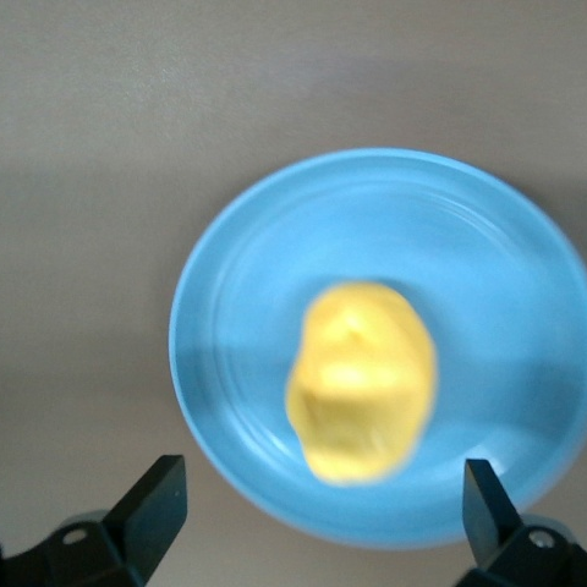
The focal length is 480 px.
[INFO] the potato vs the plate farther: the plate
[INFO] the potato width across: 6 centimetres
